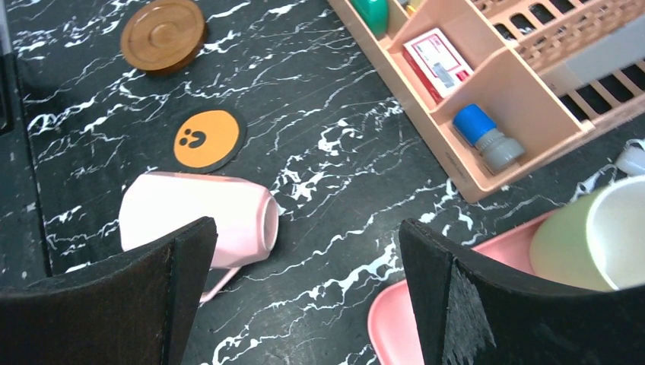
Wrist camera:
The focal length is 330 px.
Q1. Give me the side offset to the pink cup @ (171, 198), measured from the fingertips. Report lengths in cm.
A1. 11 cm to the left.

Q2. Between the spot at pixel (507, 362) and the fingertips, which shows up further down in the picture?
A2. The spot at pixel (507, 362).

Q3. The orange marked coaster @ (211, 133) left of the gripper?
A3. Yes.

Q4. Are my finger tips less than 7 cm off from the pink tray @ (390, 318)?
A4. No.

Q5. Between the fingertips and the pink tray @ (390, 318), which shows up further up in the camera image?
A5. The fingertips.

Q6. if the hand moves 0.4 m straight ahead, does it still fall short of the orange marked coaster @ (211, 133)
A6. No.

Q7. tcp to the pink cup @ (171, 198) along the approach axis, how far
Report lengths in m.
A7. Around 0.08 m.

